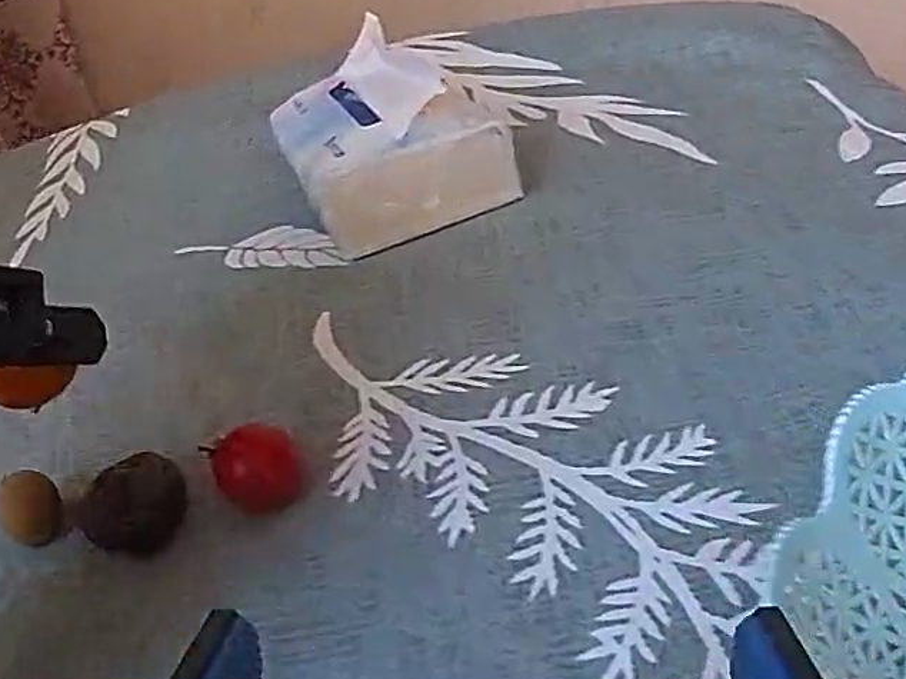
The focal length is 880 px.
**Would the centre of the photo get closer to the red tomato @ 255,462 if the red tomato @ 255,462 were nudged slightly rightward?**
yes

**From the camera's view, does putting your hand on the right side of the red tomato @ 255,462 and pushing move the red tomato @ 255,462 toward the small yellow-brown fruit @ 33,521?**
yes

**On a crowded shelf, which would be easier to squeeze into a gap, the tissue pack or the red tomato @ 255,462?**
the red tomato

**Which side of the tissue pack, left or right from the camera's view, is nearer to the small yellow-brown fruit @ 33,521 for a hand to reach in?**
left

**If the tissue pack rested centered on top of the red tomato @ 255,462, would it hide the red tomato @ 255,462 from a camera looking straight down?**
yes

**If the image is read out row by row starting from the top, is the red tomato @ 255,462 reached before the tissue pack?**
no

